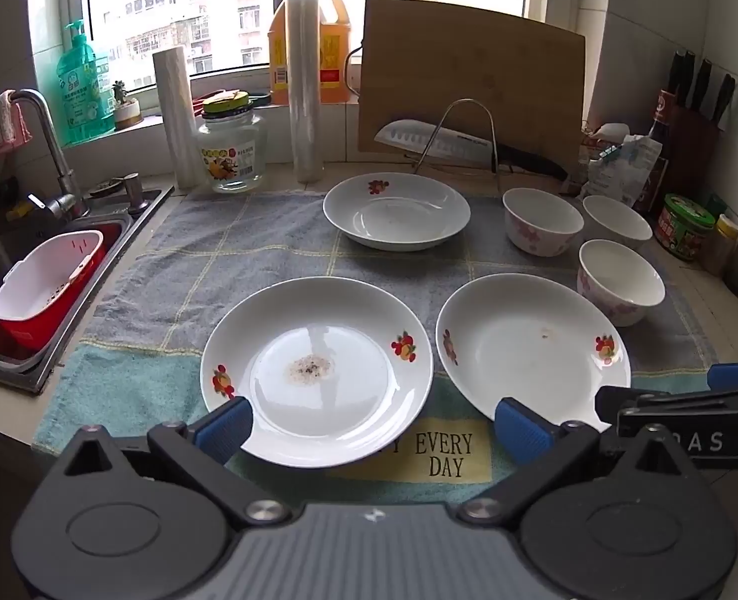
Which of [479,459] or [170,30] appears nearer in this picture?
[479,459]

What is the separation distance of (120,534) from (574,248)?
1.751 ft

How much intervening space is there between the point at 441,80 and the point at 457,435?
0.47m

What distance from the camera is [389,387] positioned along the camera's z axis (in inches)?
11.31

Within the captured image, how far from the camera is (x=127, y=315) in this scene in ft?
1.13

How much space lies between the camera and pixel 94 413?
0.26m

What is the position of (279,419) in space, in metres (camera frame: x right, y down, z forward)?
(-0.068, 0.090, 0.266)

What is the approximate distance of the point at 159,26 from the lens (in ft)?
1.77

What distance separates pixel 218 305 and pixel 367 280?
157 mm

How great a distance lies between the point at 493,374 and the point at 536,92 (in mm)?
448

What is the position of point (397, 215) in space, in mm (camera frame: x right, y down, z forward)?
(37, -111, 481)

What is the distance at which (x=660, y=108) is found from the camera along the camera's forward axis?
1.363 feet

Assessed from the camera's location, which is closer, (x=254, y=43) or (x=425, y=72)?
(x=425, y=72)

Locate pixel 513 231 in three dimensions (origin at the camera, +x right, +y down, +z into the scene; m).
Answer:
(0.175, -0.084, 0.423)

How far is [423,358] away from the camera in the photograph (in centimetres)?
28.5

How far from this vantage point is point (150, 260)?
1.352 ft

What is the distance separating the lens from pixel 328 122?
57.8 centimetres

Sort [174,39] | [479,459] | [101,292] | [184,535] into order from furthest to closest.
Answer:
[174,39] > [101,292] > [479,459] > [184,535]

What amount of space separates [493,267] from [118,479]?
413 mm

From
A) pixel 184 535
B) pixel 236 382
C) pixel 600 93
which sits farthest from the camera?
pixel 600 93

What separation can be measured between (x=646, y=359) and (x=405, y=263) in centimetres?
29.3

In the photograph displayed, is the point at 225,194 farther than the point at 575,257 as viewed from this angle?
Yes

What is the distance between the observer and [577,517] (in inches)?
1.92
